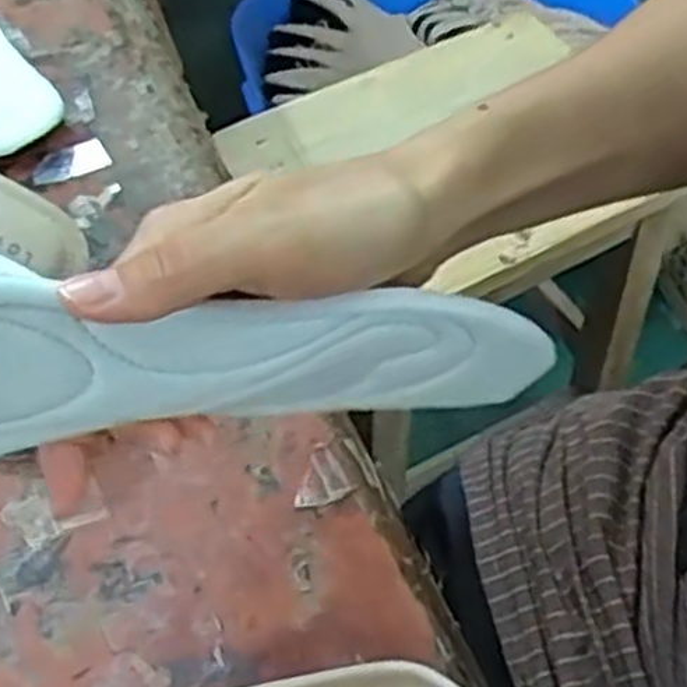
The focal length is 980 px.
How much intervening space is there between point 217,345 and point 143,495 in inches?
4.96

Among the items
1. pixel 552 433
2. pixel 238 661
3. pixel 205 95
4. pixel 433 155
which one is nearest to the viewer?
pixel 433 155

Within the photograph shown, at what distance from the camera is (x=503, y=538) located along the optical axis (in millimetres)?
459

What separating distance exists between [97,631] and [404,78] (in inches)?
23.98

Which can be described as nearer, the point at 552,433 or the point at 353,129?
the point at 552,433

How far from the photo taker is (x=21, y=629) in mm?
360

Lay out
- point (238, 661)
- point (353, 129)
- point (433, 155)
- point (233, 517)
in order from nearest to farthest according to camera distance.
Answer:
point (433, 155) → point (238, 661) → point (233, 517) → point (353, 129)

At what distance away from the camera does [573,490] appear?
44.9cm

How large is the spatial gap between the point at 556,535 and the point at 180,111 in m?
0.294

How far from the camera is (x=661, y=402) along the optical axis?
17.97 inches

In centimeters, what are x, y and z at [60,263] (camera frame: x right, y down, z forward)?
(-12.7, -3.6, 44.6)

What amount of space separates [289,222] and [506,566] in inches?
9.68

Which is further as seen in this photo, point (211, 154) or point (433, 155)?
point (211, 154)

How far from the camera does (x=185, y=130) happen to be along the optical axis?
1.718 ft

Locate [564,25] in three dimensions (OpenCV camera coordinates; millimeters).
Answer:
(306, -436, 1399)

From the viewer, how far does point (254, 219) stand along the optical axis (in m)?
0.264

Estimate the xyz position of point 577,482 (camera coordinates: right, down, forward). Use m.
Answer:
(0.107, 0.064, 0.449)

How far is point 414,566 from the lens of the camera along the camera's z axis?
38.0cm

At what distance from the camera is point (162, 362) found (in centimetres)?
28.9

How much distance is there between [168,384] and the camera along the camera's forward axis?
29.6 centimetres

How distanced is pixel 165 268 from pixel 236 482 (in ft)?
0.508

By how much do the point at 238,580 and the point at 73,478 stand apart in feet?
0.334

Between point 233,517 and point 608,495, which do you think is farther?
point 608,495
